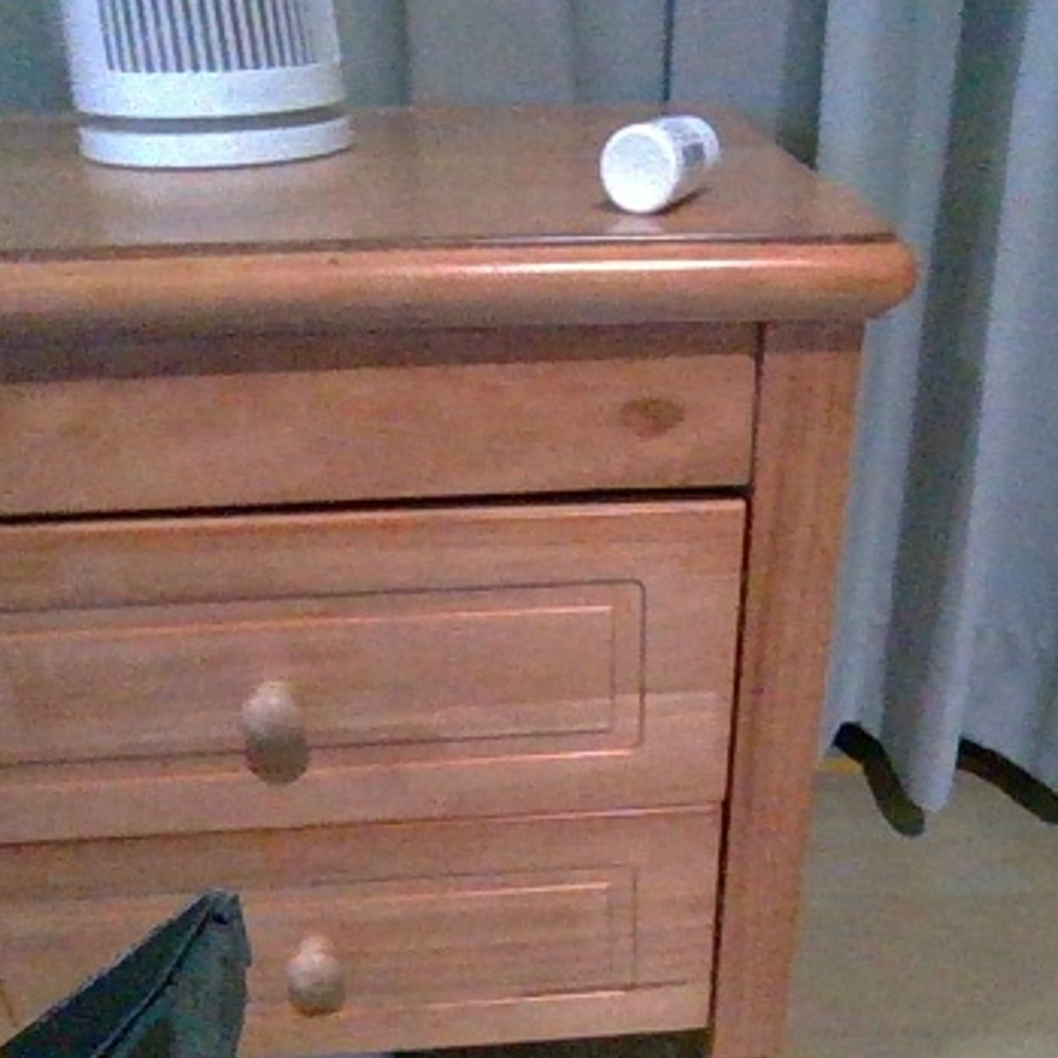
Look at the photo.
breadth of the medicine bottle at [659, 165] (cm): 3.0
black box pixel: not in this picture
